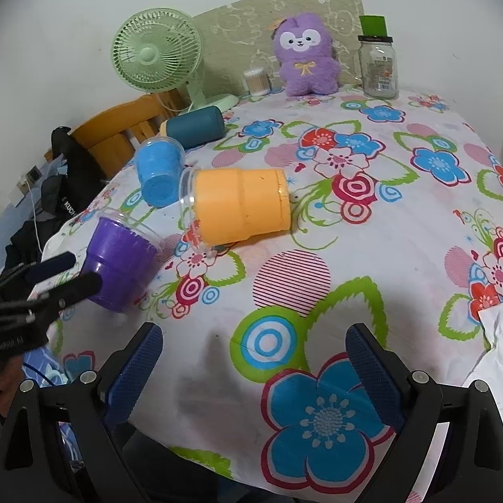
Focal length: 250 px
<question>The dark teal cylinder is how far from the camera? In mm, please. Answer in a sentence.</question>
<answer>The dark teal cylinder lies at roughly 371 mm from the camera.</answer>
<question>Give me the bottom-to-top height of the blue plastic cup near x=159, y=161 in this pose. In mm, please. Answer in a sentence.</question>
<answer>The blue plastic cup near x=159, y=161 rises 68 mm from the table.</answer>
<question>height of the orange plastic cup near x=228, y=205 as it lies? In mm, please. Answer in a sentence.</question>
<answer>As it sits, the orange plastic cup near x=228, y=205 is 70 mm tall.</answer>
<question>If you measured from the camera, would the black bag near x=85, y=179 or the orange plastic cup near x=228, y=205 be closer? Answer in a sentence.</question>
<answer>Of the black bag near x=85, y=179 and the orange plastic cup near x=228, y=205, the camera is closer to the orange plastic cup.</answer>
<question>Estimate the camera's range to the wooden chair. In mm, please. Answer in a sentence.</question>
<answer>The image puts the wooden chair at a depth of 754 mm.</answer>
